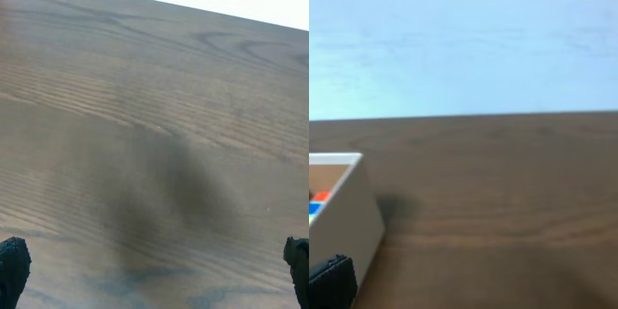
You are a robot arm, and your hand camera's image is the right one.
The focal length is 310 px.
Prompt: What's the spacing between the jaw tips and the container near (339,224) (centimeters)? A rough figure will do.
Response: Roughly 20 centimeters

